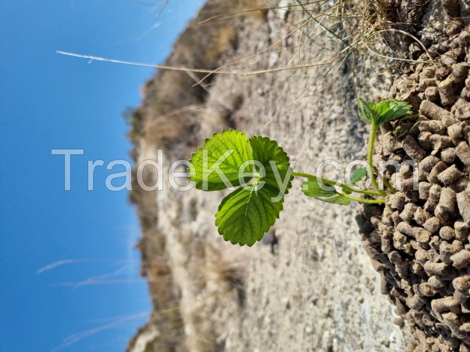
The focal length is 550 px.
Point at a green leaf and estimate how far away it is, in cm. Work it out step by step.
Position in the image: (224, 163)
Edges: (195, 183), (247, 139)
Size in pixels = √((247 - 195)² + (183 - 139)²) = 68 px
Real size ≈ 2.1 cm
Depth = focal length · real size / size in pixels = 550 · 2.1 / 68 = 17.0 cm
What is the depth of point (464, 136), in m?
0.148
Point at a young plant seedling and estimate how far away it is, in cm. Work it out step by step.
Position in the image: (276, 175)
Edges: (197, 188), (410, 113)
Size in pixels = √((410 - 197)² + (188 - 113)²) = 226 px
Real size ≈ 7.0 cm
Depth = focal length · real size / size in pixels = 550 · 7.0 / 226 = 17.0 cm
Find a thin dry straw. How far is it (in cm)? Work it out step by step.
Position in the image: (187, 69)
Edges: (58, 52), (328, 63)
Size in pixels = √((328 - 58)² + (63 - 52)²) = 270 px
Real size ≈ 9.8 cm
Depth = focal length · real size / size in pixels = 550 · 9.8 / 270 = 20.0 cm
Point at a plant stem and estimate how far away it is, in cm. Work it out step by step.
Position in the image: (333, 183)
Edges: (292, 173), (383, 195)
Size in pixels = √((383 - 292)² + (195 - 173)²) = 94 px
Real size ≈ 3.0 cm
Depth = focal length · real size / size in pixels = 550 · 3.0 / 94 = 17.6 cm
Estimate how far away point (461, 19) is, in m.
0.161
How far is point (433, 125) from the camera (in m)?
0.156
